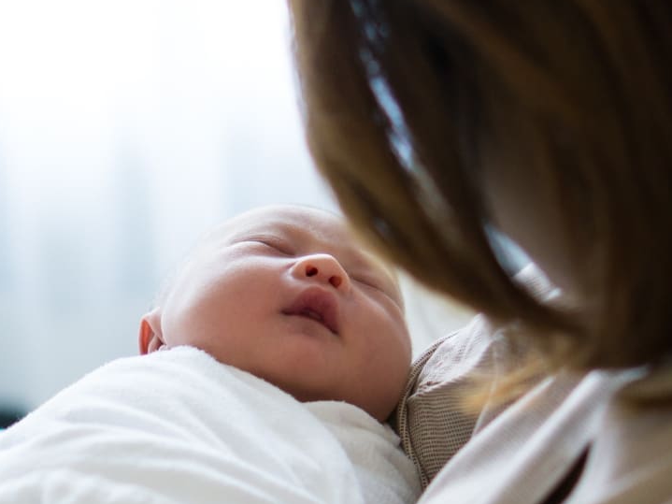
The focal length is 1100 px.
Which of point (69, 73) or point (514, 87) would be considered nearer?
point (514, 87)

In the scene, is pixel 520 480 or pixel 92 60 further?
pixel 92 60

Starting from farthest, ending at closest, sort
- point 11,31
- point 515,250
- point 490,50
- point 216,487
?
point 11,31 → point 216,487 → point 515,250 → point 490,50

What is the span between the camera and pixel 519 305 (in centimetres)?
53

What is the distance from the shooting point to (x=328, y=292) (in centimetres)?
100

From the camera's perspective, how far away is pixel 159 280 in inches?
94.9

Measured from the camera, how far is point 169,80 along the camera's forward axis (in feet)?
7.56

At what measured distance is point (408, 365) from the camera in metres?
1.04

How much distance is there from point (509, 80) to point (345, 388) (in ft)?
1.82

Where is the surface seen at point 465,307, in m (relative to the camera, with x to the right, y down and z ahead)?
(0.06, 0.03, 0.55)

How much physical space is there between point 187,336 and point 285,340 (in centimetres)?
10

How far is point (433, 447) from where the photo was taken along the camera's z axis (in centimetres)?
92

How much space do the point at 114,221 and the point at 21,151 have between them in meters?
0.24

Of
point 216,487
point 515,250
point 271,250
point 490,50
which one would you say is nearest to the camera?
point 490,50

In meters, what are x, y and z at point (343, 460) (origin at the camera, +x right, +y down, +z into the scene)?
(0.01, 0.15, 0.82)

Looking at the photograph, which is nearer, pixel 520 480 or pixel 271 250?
pixel 520 480

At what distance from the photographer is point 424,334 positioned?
2.30 metres

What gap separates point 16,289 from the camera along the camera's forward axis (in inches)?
94.2

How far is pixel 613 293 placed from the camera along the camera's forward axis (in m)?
0.46

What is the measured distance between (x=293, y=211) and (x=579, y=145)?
2.39ft

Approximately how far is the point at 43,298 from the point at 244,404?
5.34ft

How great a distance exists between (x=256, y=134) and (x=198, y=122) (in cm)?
13

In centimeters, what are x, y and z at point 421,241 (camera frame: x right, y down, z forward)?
(4, 0, 52)
